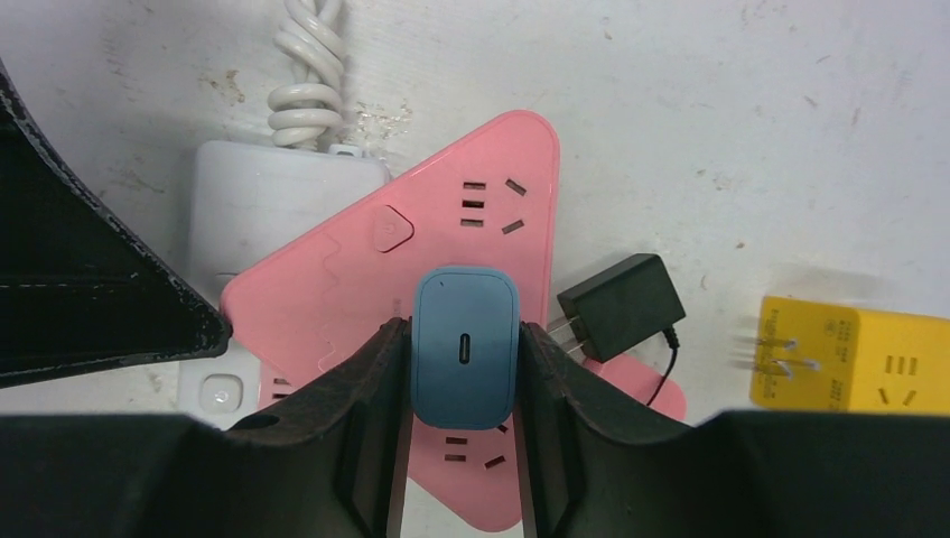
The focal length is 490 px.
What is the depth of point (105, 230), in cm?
13.7
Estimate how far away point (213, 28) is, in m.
0.218
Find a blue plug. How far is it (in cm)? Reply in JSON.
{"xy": [465, 348], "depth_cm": 12.7}
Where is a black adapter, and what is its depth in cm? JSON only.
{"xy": [621, 305], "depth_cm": 22.7}
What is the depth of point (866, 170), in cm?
27.4
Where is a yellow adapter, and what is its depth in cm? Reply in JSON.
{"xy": [851, 359], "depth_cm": 21.1}
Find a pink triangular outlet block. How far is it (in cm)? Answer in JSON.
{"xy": [336, 303], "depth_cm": 17.2}
